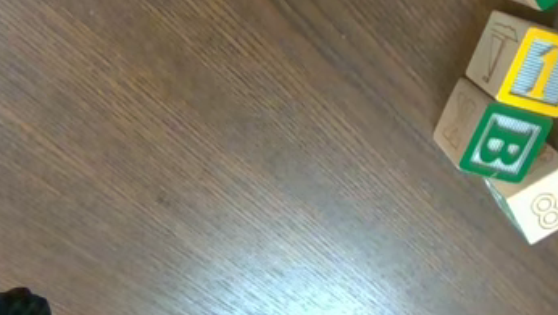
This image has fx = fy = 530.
- Guess how far the point at (360, 301) is from the lens. [inches]
- 10.7 inches
- So how far away from us is the point at (41, 194) in this picture? [inches]
- 9.2 inches
- distance camera the point at (54, 207)
[inches]
- 9.3 inches
- Based on this photo, what's the distance between the point at (212, 67) and the point at (54, 207)? [inches]
- 3.8 inches
- Depth estimate for the point at (126, 256), please. [inches]
- 9.9 inches
- Give me the range from the camera to the point at (458, 172). [inches]
- 9.5 inches
- Estimate the distance that separates the point at (126, 256) and the point at (41, 194). [inches]
- 1.9 inches
